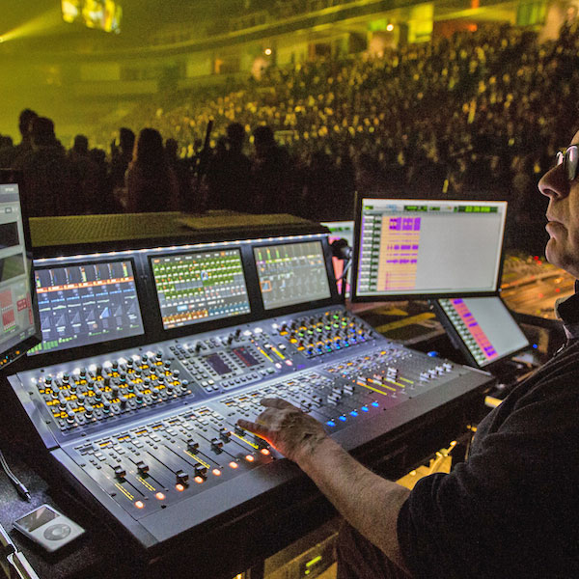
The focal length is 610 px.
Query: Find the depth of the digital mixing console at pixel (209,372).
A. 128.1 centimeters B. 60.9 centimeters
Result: A
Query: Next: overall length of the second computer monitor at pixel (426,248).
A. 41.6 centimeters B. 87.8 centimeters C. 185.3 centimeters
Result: A
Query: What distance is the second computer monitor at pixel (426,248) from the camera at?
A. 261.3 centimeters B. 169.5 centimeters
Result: B
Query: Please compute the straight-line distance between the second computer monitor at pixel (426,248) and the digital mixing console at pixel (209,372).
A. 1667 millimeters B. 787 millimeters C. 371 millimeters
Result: B
